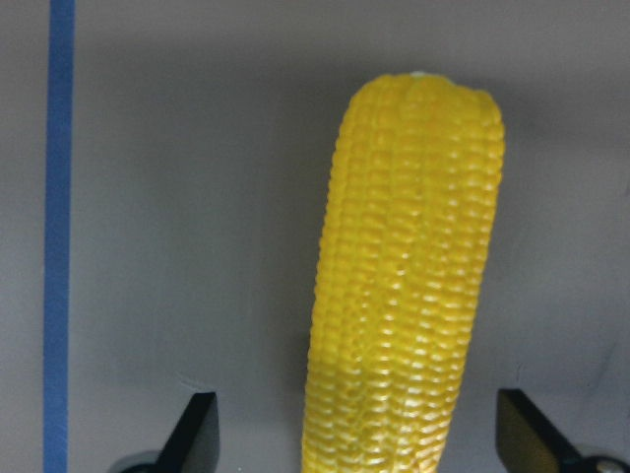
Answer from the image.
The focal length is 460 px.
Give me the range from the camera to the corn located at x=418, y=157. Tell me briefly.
The scene depth at the corn is 122mm.
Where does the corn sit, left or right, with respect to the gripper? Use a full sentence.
For alignment with the corn, the direction of travel is right.
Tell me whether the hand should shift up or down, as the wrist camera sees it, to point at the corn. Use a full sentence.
Per the wrist feed, pointing the jaws at the corn needs a move up.
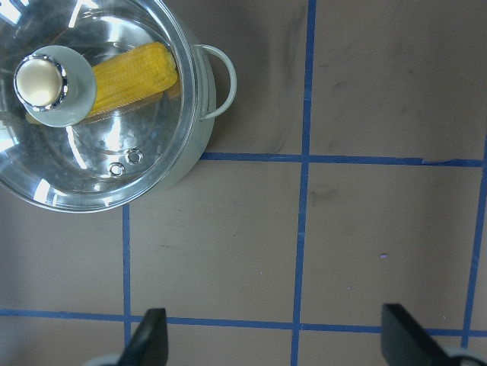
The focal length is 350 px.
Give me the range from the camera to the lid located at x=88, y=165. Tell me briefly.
The scene depth at the lid located at x=88, y=165 is 416mm.
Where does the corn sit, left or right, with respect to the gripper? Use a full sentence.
For alignment with the corn, the direction of travel is left.
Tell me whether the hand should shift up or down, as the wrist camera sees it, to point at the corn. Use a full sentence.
Per the wrist feed, pointing the jaws at the corn needs a move up.
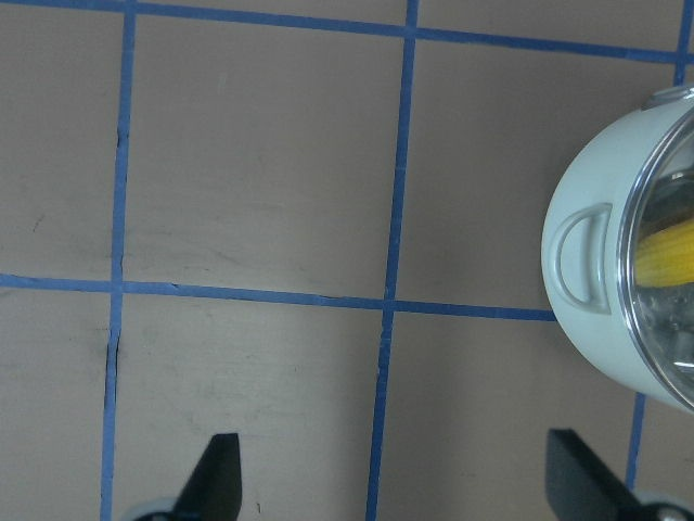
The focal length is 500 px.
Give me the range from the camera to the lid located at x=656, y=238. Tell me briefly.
The scene depth at the lid located at x=656, y=238 is 382mm.
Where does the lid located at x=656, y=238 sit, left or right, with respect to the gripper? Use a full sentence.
For alignment with the lid located at x=656, y=238, the direction of travel is right.
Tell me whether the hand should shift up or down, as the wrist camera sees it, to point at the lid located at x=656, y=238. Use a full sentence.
Per the wrist feed, pointing the jaws at the lid located at x=656, y=238 needs a move up.
